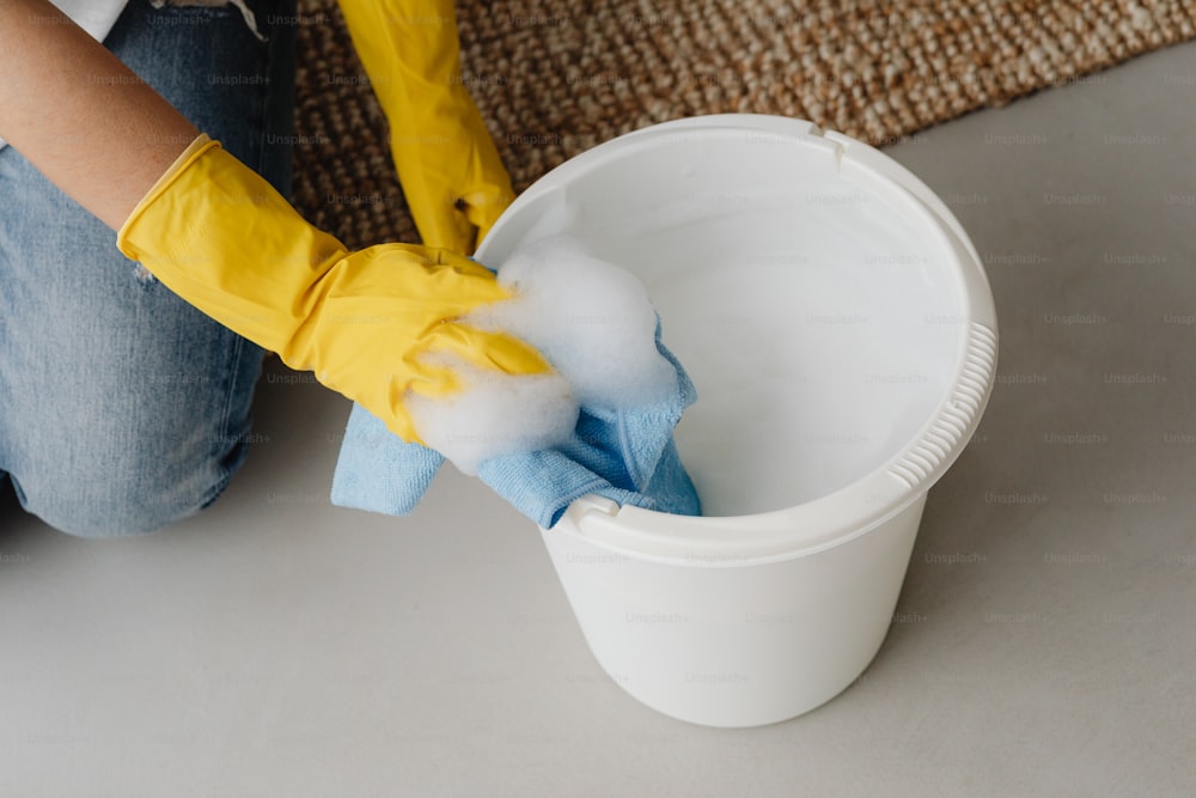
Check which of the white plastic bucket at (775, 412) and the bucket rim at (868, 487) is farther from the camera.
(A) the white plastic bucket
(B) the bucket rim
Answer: A
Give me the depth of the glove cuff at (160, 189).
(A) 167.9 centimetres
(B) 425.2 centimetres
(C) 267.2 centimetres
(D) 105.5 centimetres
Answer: D
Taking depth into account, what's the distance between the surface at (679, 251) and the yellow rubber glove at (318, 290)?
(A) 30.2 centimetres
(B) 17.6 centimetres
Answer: A
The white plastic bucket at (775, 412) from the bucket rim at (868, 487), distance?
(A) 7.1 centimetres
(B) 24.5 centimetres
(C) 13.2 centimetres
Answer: B
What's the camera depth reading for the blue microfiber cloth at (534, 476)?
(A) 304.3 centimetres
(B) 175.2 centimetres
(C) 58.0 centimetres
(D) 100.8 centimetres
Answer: D
